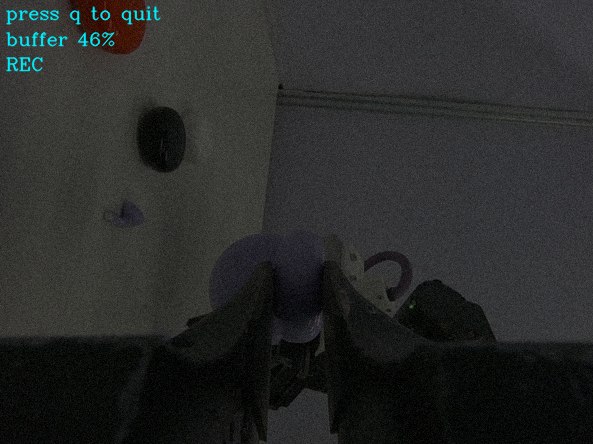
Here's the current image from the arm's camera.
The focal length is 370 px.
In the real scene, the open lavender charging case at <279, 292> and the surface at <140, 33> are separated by 180 mm, point to point.
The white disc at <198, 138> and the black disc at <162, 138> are 71 mm apart.
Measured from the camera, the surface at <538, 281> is 827 mm away.
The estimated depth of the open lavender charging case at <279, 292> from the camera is 137 mm.
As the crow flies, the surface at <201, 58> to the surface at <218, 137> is 99 mm.
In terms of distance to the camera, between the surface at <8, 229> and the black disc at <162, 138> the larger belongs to the black disc at <162, 138>.
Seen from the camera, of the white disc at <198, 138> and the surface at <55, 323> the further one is the white disc at <198, 138>.
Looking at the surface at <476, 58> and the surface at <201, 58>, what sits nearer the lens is the surface at <201, 58>.
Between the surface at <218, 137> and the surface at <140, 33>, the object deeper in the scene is the surface at <218, 137>.
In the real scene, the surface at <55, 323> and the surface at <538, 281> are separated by 933 mm, point to point.
